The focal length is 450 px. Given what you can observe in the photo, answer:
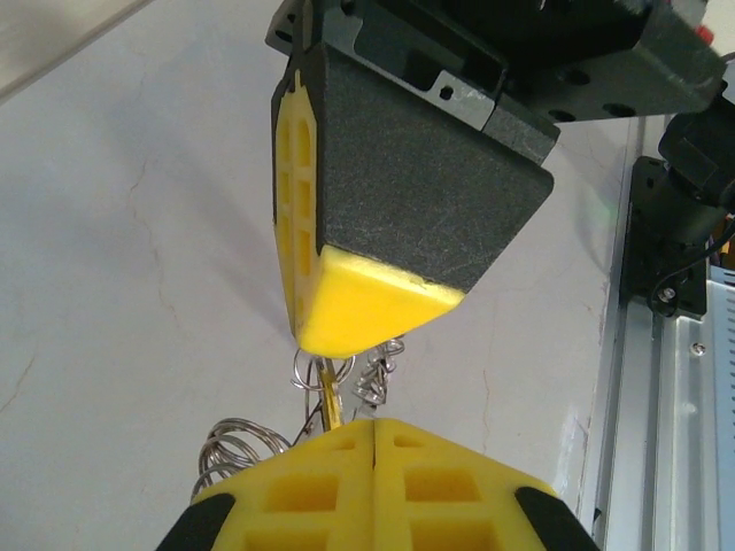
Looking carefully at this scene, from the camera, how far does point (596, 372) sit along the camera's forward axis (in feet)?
1.19

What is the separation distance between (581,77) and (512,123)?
1.7 cm

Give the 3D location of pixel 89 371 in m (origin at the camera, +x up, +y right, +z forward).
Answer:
(-0.076, -0.220, 0.353)

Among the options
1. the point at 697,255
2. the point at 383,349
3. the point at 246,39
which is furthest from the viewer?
the point at 246,39

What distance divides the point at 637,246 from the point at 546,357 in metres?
0.15

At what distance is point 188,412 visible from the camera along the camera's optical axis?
337mm

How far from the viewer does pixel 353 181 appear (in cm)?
8.5

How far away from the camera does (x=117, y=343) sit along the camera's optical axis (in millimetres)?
367

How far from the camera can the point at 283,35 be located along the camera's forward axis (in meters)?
0.13

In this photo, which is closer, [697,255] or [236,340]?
[236,340]

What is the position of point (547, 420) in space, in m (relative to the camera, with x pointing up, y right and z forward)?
(-0.110, 0.136, 0.340)

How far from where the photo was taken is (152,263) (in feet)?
1.35

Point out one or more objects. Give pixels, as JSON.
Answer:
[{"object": "thin yellow key tag", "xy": [331, 404]}]

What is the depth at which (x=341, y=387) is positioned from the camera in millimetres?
351

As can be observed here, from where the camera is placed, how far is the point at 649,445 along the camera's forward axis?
331 millimetres

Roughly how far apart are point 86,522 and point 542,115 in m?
0.36

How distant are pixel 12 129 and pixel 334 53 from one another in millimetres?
603

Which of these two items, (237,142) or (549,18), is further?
(237,142)
